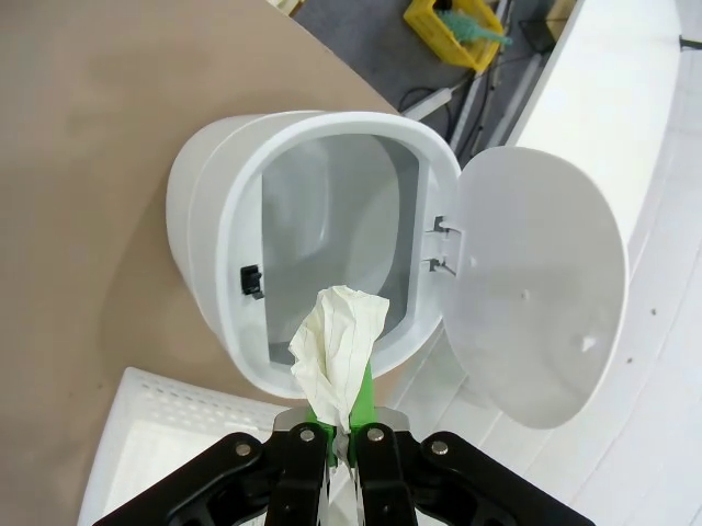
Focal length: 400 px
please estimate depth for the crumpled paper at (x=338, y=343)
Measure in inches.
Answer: around 4.6in
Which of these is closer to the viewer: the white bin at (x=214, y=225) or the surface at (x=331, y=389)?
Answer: the surface at (x=331, y=389)
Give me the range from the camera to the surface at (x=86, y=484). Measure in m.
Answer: around 0.262m
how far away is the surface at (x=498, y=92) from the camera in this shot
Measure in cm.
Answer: around 162.7cm
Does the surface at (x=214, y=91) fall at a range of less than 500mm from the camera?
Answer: yes
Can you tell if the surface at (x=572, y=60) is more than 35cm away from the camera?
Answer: yes
